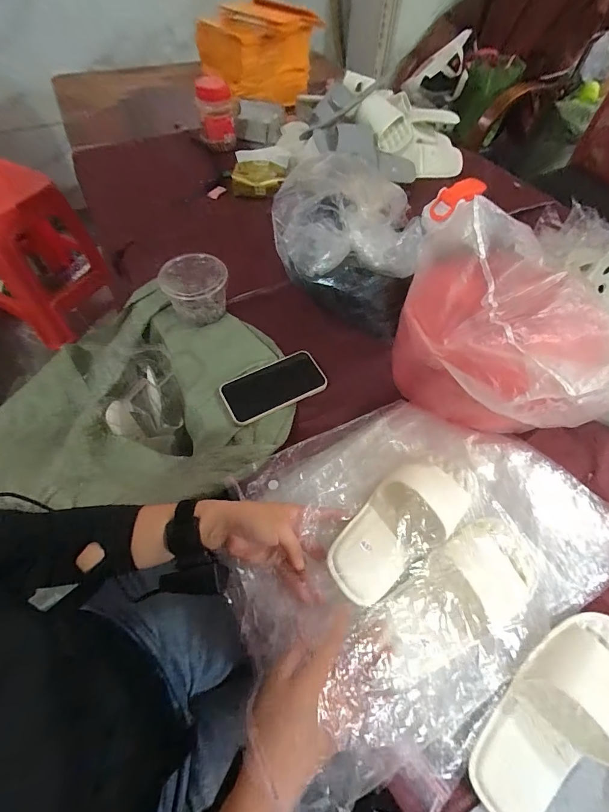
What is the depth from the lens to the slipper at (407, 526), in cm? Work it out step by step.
Opposite edges: (336, 584), (452, 476)
True size across the line of sight ≈ 18.8 cm
Apparent size = √((452 - 336)² + (584 - 476)²) = 158 px
Focal length ≈ 370 px
Distance = focal length · true size / apparent size = 370 · 18.8 / 158 = 44.0 cm
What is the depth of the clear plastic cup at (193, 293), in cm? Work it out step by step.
Opposite edges: (196, 253), (196, 325)
True size across the line of sight ≈ 12.9 cm
Apparent size = 325 - 253 = 72 px
Distance = focal length · true size / apparent size = 370 · 12.9 / 72 = 66.3 cm
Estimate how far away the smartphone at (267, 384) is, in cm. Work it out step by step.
Opposite edges: (226, 408), (320, 367)
True size across the line of sight ≈ 16.4 cm
Apparent size = √((320 - 226)² + (408 - 367)²) = 103 px
Distance = focal length · true size / apparent size = 370 · 16.4 / 103 = 58.9 cm
